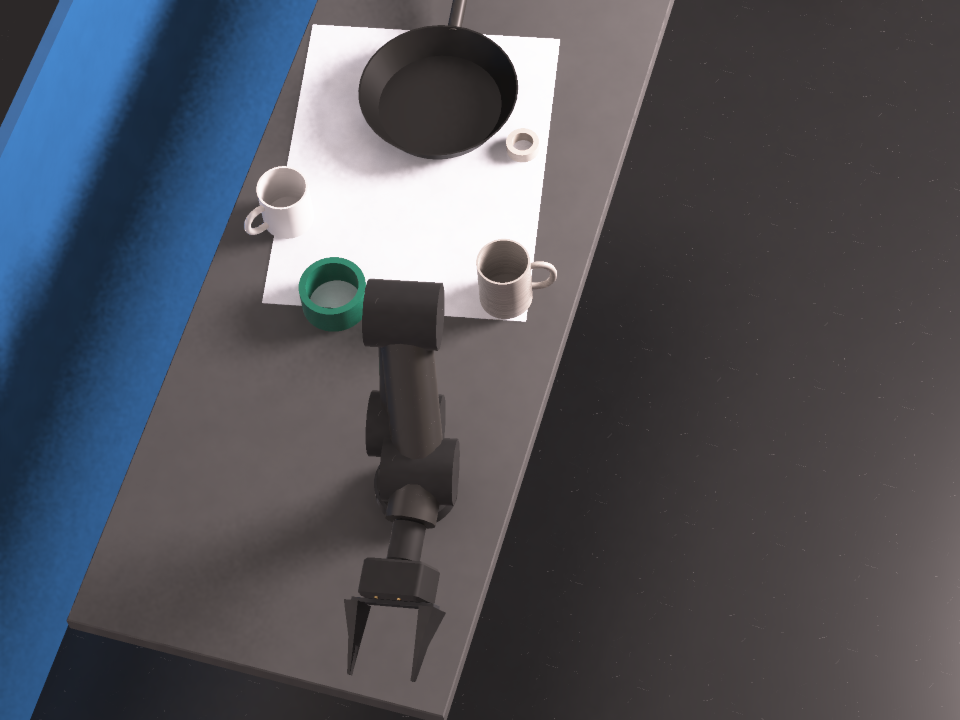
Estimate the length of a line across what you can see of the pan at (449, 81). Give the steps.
Actual size ~ 23.3 cm
Opposite edges: (378, 135), (498, 45)
Size in pixels = sqrt((498 - 378)**2 + (135 - 45)**2) = 150 px
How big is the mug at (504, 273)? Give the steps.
Actual size ~ 10.2 cm
Opposite edges: (481, 250), (531, 300)
Size in pixels = sqrt((531 - 481)**2 + (300 - 250)**2) = 71 px
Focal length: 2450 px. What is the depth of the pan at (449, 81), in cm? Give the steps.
Depth = focal length * actual size / size in pixels = 2450 * 23.3 / 150 = 380.6 cm
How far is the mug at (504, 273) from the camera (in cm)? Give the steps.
Depth = focal length * actual size / size in pixels = 2450 * 10.2 / 71 = 352.0 cm
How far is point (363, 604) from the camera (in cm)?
315.6
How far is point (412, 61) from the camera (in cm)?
373.5
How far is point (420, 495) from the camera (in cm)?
314.1
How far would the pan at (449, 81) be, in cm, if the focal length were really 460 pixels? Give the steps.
Depth = focal length * actual size / size in pixels = 460 * 23.3 / 150 = 71.5 cm
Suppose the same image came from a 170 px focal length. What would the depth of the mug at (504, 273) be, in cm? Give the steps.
Depth = focal length * actual size / size in pixels = 170 * 10.2 / 71 = 24.4 cm
